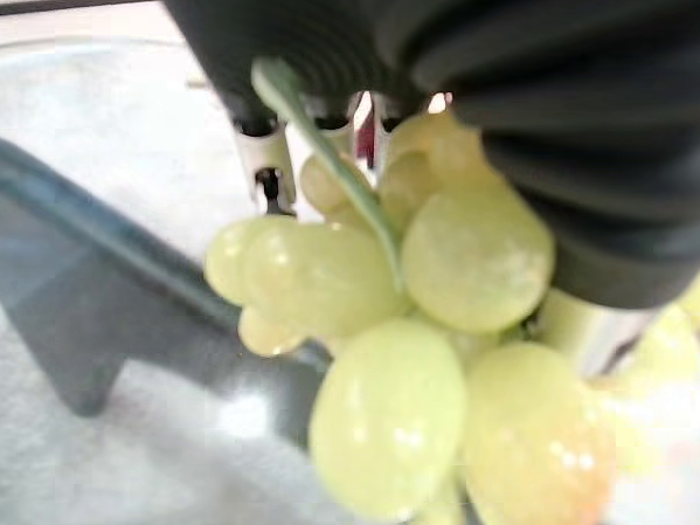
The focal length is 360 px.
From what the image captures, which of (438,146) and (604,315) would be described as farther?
(438,146)

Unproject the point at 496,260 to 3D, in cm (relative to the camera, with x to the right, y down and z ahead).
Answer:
(2.7, 0.0, 6.4)

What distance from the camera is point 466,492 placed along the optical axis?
0.253 feet

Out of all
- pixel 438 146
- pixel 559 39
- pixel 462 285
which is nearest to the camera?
pixel 559 39

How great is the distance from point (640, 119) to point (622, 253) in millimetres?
20

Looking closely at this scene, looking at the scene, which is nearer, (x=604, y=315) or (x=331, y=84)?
(x=604, y=315)

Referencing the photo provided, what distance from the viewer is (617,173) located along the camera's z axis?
0.162 ft

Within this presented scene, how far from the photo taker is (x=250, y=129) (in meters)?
0.123

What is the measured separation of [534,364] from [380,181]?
61mm

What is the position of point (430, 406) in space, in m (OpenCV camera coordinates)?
(0.016, 0.028, 0.068)

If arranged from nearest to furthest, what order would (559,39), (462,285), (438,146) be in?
(559,39), (462,285), (438,146)

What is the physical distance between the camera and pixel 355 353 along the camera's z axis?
0.075m

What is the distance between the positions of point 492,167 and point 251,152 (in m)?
0.091

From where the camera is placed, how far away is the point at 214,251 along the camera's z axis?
3.88 inches

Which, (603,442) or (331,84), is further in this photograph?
(331,84)

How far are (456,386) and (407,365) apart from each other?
0.041 feet

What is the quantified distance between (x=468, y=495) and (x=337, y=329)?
5.0 centimetres

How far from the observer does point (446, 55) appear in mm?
56

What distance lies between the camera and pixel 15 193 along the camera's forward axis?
0.255 m

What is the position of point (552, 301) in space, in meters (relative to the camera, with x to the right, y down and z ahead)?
(0.040, 0.008, 0.070)

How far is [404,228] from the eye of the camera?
0.293 ft

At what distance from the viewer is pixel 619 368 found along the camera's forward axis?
7.2 cm
